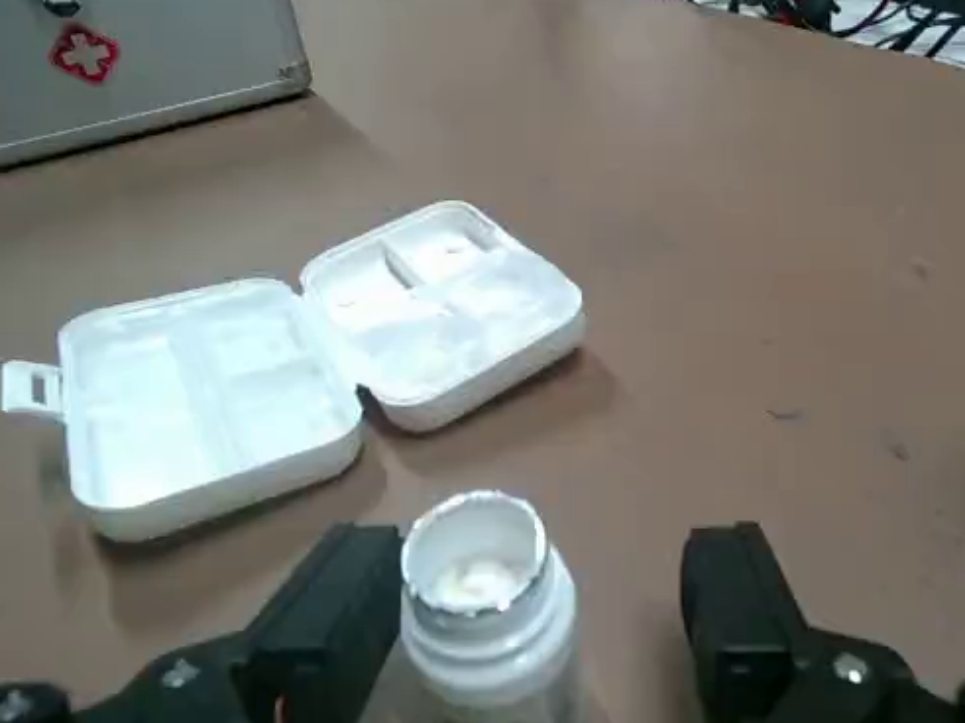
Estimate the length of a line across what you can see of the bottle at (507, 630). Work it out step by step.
Real span ≈ 3.2 cm
Edges: (401, 630), (576, 630)
Span in pixels = 576 − 401 = 175 px
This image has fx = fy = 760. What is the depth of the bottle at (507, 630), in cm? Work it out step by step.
Depth = focal length × real span ÷ span in pixels = 760 × 3.2 ÷ 175 = 13.9 cm
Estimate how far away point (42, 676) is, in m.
0.177
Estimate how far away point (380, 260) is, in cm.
30.0
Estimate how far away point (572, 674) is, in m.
0.146
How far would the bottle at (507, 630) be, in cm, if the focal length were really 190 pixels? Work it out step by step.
Depth = focal length × real span ÷ span in pixels = 190 × 3.2 ÷ 175 = 3.5 cm
